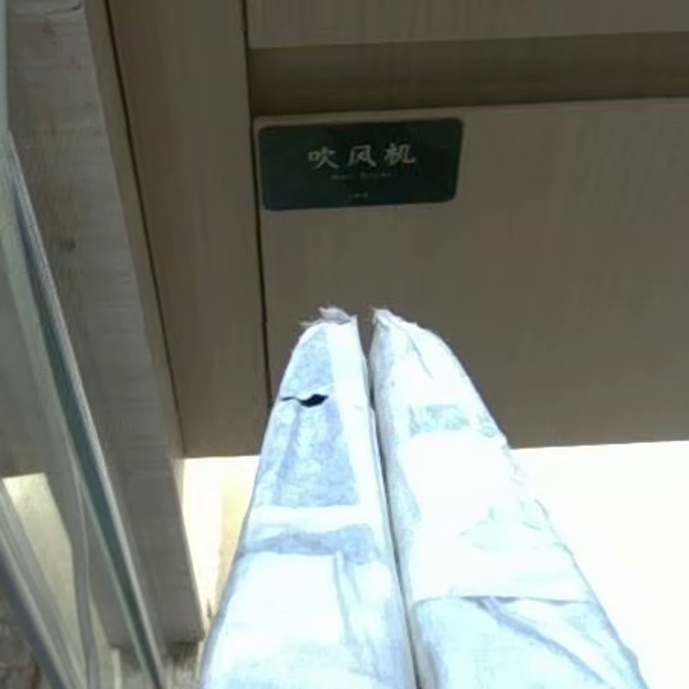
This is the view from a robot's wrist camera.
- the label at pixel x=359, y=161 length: 10.1 cm
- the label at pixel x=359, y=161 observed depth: 49.1 cm
